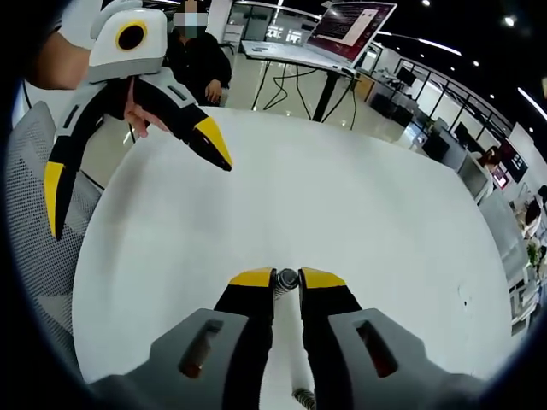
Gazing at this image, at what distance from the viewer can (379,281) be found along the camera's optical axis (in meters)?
0.19

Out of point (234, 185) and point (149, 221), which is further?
point (234, 185)

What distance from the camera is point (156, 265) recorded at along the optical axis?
0.450 ft

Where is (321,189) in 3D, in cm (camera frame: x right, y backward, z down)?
(6.5, -27.9, -1.3)

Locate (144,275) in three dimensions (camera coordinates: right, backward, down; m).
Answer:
(-0.130, -0.125, 0.075)

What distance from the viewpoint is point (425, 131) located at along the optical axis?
125.68 inches

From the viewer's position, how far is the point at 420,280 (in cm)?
20.0

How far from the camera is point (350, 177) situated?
12.93 inches

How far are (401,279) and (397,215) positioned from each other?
0.453 feet

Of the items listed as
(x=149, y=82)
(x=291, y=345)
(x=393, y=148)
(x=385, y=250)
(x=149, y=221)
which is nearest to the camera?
(x=149, y=82)

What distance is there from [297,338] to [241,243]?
0.370 ft

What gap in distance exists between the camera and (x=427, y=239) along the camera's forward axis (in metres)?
0.27

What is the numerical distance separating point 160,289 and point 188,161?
18.6 centimetres

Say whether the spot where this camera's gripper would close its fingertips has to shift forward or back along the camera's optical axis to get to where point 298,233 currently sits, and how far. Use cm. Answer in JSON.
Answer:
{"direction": "forward", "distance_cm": 8.6}

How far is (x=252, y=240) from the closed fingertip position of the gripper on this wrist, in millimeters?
74

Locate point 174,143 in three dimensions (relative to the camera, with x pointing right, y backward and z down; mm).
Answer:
(-183, -265, -93)

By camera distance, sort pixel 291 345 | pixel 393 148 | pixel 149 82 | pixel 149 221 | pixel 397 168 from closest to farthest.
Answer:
1. pixel 149 82
2. pixel 291 345
3. pixel 149 221
4. pixel 397 168
5. pixel 393 148

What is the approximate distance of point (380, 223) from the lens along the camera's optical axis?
263 mm

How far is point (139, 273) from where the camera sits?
12.4cm

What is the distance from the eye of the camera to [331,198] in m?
0.27

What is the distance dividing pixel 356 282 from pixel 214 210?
187 millimetres

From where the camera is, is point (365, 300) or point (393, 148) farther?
point (393, 148)

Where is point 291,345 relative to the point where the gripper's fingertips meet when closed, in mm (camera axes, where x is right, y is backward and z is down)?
(5, 4, 70)

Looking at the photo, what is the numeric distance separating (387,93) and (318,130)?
4.60 metres

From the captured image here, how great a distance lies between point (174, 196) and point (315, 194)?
197 mm

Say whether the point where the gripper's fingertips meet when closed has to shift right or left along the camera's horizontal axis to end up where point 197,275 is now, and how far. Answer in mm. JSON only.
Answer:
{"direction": "left", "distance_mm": 82}

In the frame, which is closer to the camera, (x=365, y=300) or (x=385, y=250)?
(x=365, y=300)
